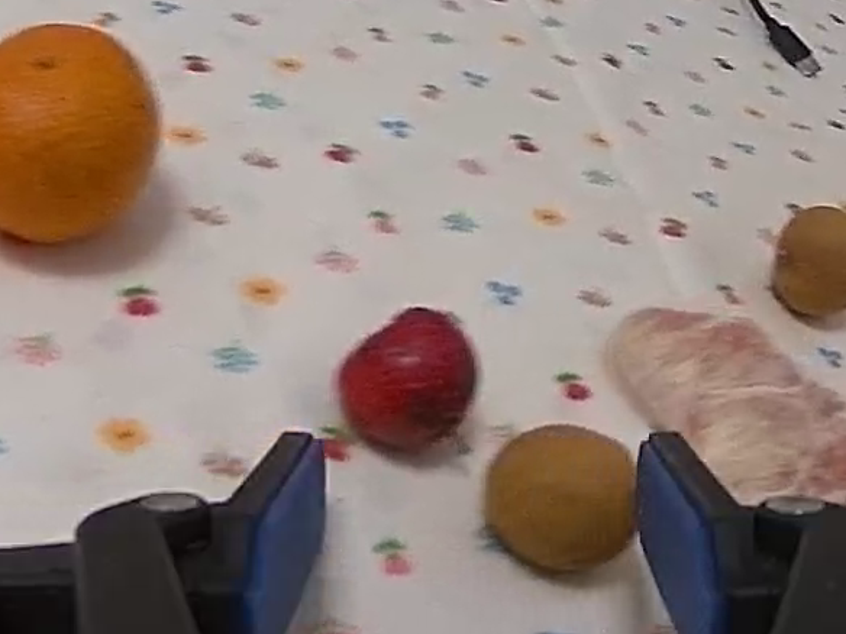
If the robot finishes with the red fruit seen at (406, 387) and moves on to the kiwi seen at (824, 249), is its sideways motion in the image to the left or right?
=> right
If the image were rotated 90 degrees clockwise, would the brown kiwi-like fruit seen at (558, 491) be below or above the red fruit seen at (406, 387)?
=> below
Taking error as where the robot ended minus where it should be, in image x increasing rightward: if it should be at the kiwi but ended at the brown kiwi-like fruit seen at (558, 491), is the error positive or negative?
=> negative
If both were identical tools, which would look smaller to this wrist camera, the kiwi or the brown kiwi-like fruit seen at (558, 491)?
=> the kiwi
If the photo is trimmed a little at a time from the top, which of the kiwi or the brown kiwi-like fruit seen at (558, 491) gets cut off first?
=> the kiwi
Measuring distance in pixels from the image's bottom edge, which of the kiwi or the brown kiwi-like fruit seen at (558, 491) is farther?
=> the kiwi
